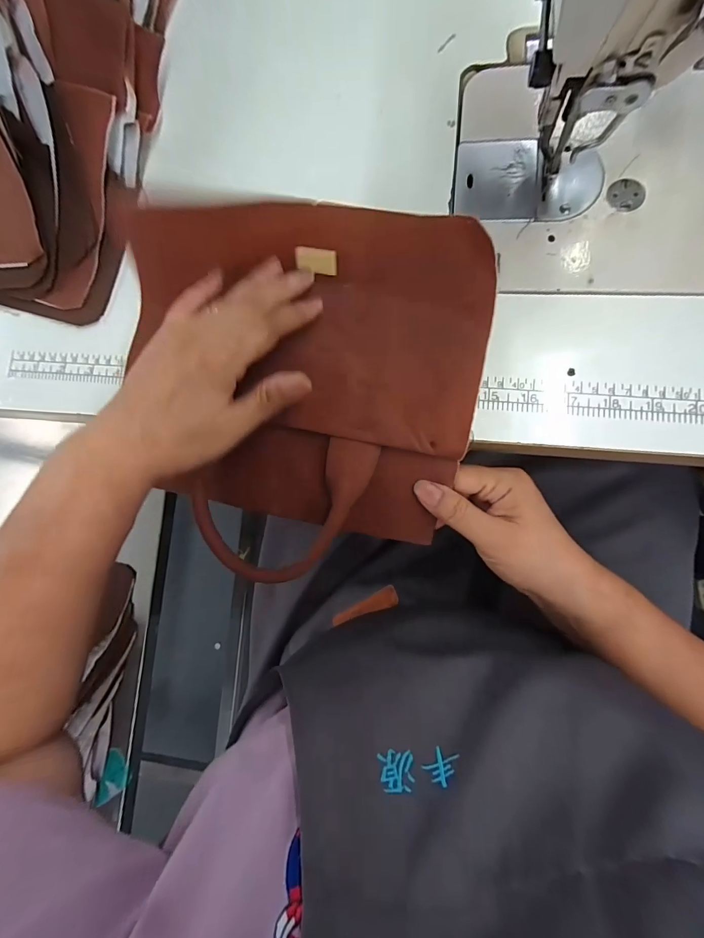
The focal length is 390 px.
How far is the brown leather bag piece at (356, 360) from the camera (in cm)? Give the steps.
Edge pixels: (287, 200), (287, 582)
True size ~ 26.8 cm
Size in the image = 582 - 200 = 382 px
Depth = focal length * true size / size in the image = 390 * 26.8 / 382 = 27.4 cm
